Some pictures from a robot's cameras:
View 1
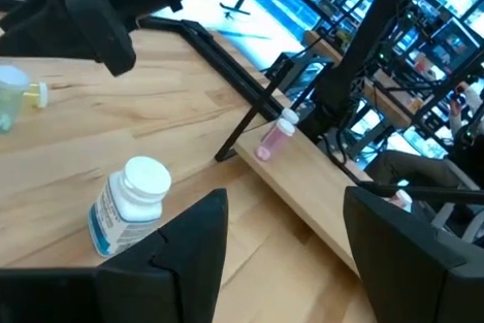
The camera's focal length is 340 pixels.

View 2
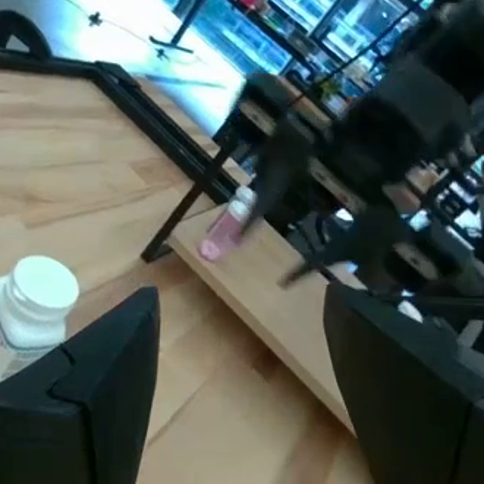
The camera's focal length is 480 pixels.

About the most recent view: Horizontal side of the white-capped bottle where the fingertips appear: right
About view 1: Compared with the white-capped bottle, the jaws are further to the right in the image.
